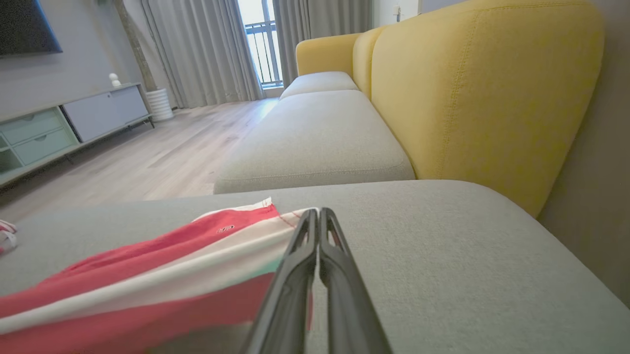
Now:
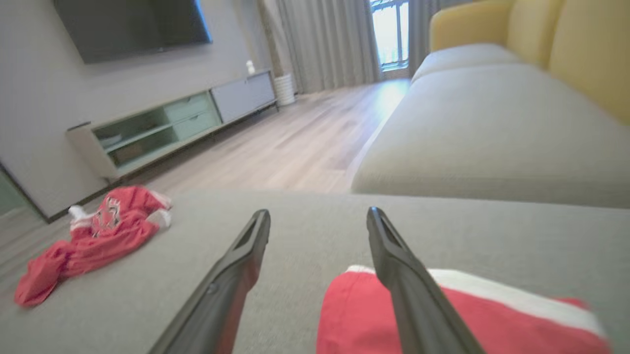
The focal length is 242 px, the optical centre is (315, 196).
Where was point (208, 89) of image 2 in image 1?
[59, 105]
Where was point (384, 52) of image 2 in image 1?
[262, 72]
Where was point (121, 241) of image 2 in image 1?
out of view
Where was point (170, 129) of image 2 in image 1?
[8, 152]
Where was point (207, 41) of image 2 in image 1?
[55, 50]
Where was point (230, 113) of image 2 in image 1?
[90, 132]
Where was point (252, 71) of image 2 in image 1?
[117, 84]
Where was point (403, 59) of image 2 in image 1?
[280, 79]
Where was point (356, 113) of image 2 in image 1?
[237, 128]
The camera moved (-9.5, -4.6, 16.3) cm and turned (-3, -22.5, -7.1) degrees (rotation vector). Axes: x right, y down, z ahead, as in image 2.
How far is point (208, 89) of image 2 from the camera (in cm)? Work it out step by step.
In image 1: (59, 105)
Lens distortion: too large to triangulate
Depth by eye ≈ 218.3 cm
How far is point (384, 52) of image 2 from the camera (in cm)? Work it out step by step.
In image 1: (262, 72)
Lens distortion: small
Without the rotation = (262, 72) rotated by (3, 22.5, 7.1) degrees = (375, 55)
Shift in x = 375 - 384 = -9 px, too small to triangulate
Depth by eye ≈ 328.9 cm
